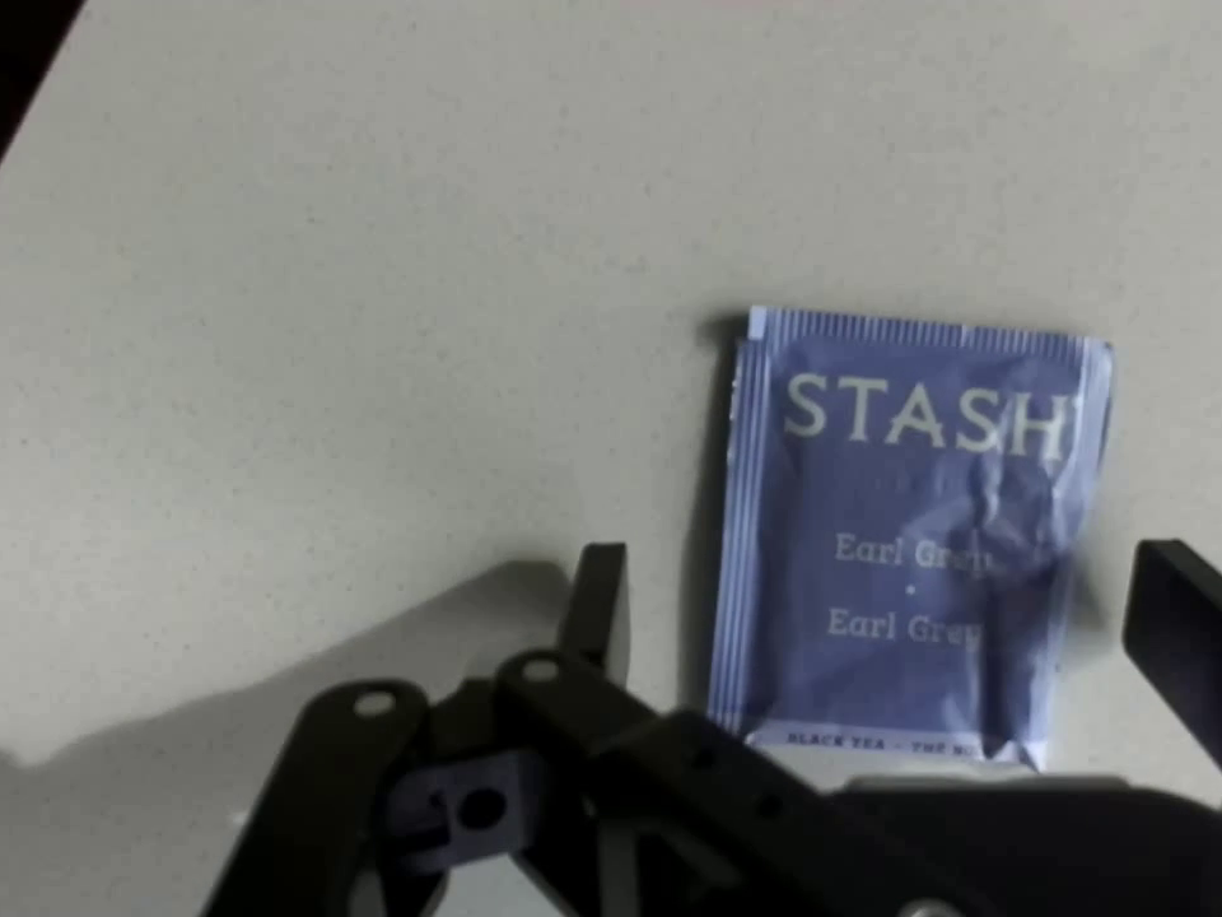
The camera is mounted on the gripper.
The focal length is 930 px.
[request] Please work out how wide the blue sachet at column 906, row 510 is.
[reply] Somewhere near 6.1 cm.
